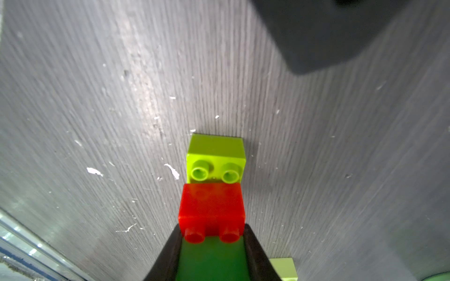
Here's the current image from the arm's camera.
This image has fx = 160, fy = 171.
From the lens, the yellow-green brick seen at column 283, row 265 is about 18.6 centimeters away.
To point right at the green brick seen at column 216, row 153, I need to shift 0.1 centimeters to the left and 4.5 centimeters up.
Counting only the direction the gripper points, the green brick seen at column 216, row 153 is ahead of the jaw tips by 1.0 centimeters.
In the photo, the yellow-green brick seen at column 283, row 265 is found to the right of the gripper.
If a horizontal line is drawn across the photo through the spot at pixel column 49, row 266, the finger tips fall above it.
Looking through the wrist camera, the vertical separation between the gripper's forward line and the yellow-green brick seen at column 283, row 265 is 11.8 centimeters down.
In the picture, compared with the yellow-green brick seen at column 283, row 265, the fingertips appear higher.
